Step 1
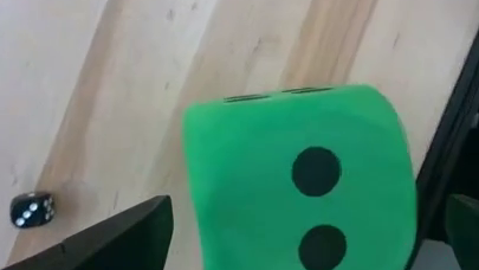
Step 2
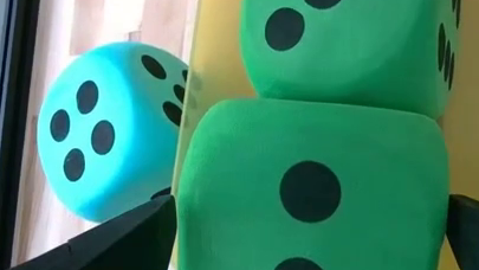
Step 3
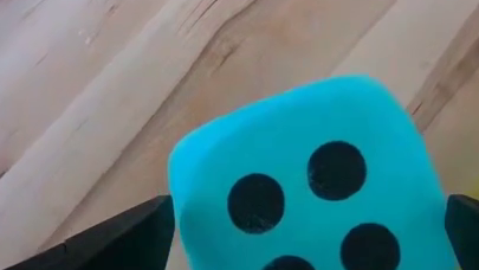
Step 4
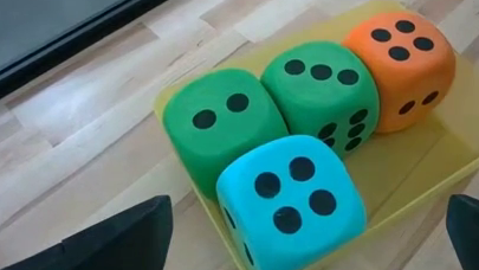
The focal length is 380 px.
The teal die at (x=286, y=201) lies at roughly 0.234m from the camera.
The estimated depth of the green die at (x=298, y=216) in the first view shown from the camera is 0.123m.
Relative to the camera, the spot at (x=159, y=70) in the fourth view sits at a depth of 0.429m.
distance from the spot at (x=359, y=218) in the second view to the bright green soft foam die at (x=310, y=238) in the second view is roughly 0.014m
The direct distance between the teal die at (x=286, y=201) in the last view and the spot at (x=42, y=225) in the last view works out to 0.226m.
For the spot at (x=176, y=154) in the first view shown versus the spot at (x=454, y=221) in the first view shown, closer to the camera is the spot at (x=454, y=221) in the first view shown.
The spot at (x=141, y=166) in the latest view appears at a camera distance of 0.364m.
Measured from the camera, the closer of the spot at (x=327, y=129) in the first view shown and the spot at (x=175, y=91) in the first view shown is the spot at (x=327, y=129) in the first view shown.
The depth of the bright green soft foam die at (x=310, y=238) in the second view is 0.100m.
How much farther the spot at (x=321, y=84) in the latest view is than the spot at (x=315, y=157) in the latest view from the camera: 0.042m.
